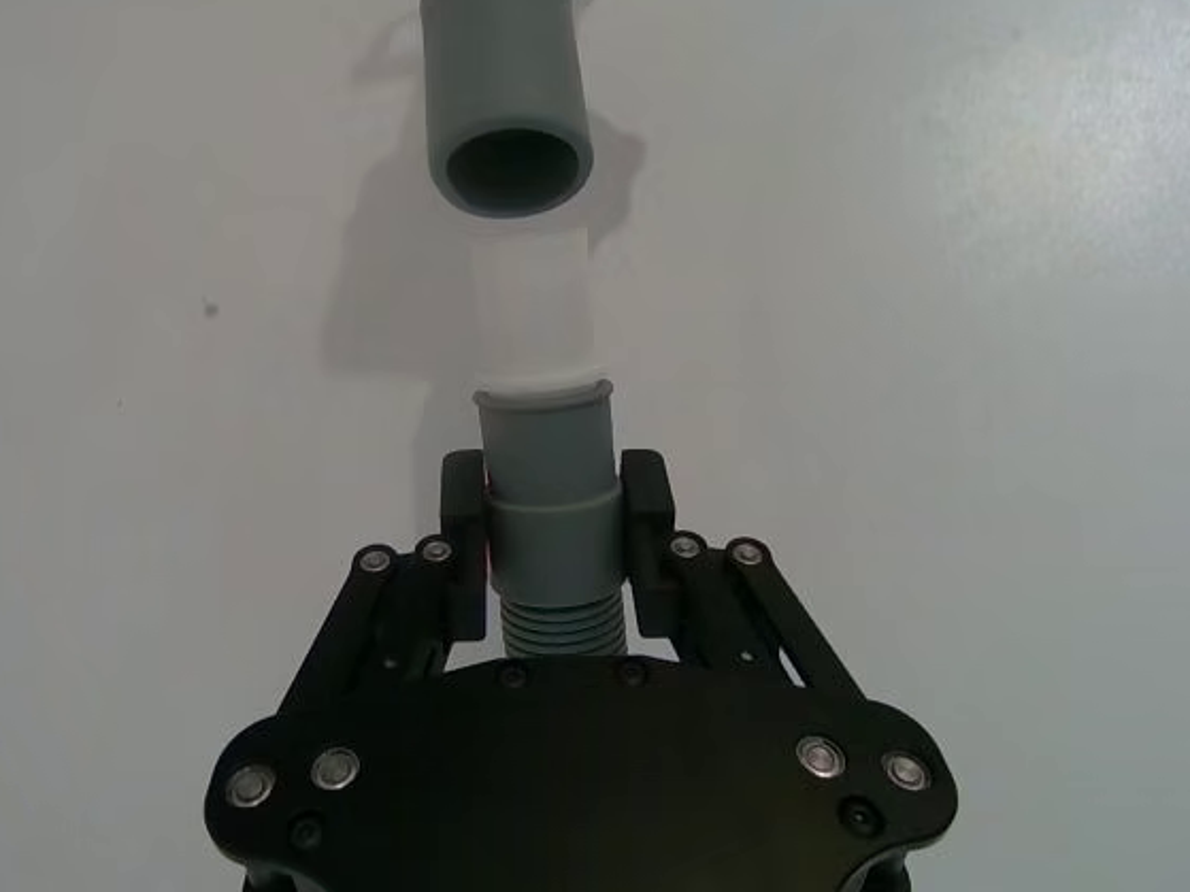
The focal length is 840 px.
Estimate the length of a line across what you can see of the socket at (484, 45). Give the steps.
Physical size ≈ 2.9 cm
Endpoints: (423, 51), (576, 36)
Apparent size = √((576 − 423)² + (51 − 36)²) = 154 px
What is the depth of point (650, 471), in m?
0.160
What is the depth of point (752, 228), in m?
0.261
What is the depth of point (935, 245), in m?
0.248
